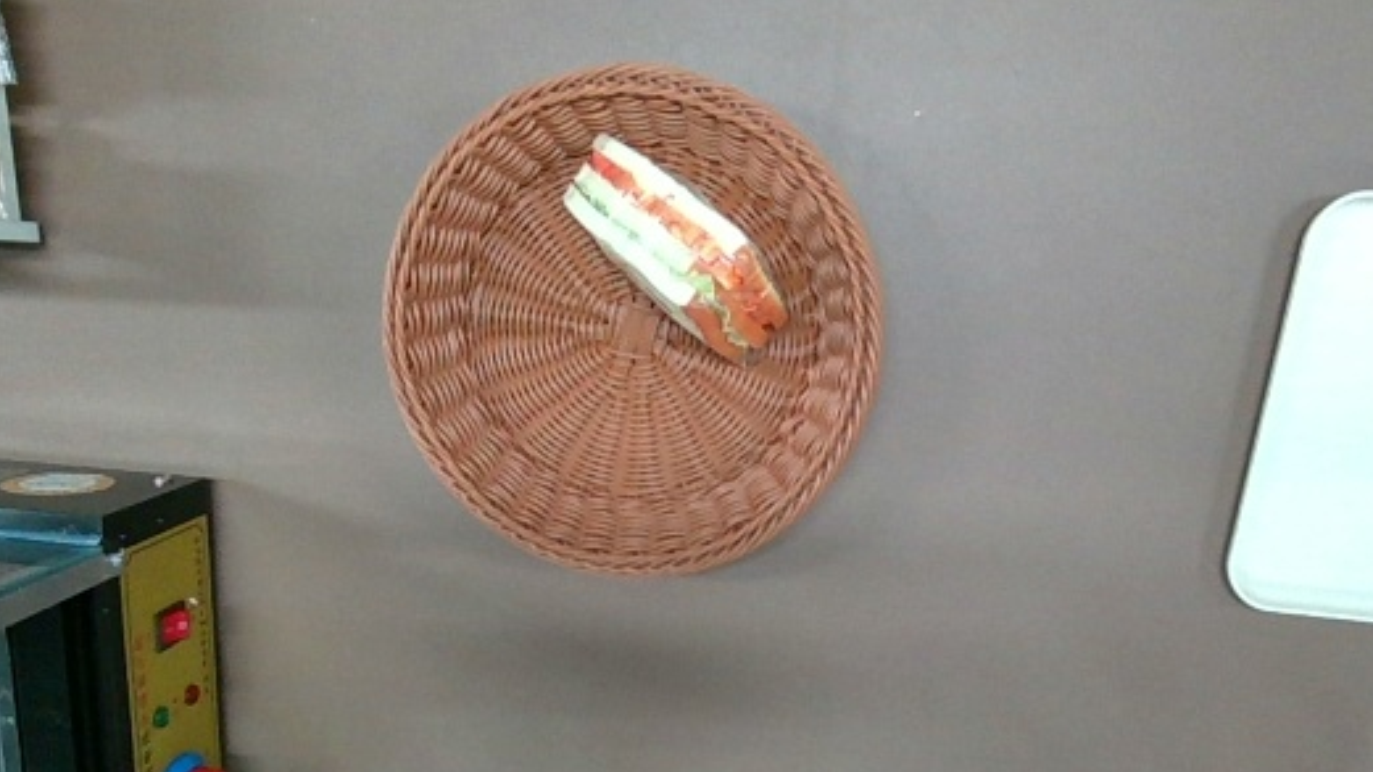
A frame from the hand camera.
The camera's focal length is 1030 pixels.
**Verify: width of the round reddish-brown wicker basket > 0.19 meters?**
yes

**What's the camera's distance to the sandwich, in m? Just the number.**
0.522

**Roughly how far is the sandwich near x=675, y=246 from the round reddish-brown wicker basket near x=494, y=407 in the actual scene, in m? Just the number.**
0.190

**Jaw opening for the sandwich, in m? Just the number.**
0.054

